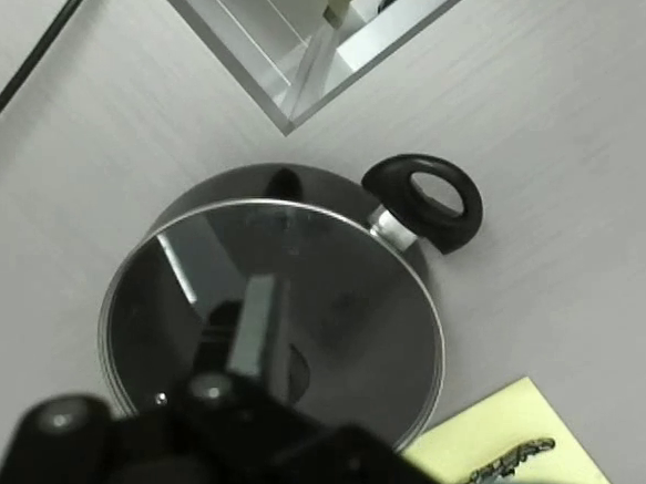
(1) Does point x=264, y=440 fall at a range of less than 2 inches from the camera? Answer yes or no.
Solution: no
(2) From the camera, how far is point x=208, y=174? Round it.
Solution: Approximately 64 centimetres.
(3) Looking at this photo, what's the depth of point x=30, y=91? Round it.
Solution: Point x=30, y=91 sits about 63 centimetres away.
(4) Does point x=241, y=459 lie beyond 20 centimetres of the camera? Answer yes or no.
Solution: no
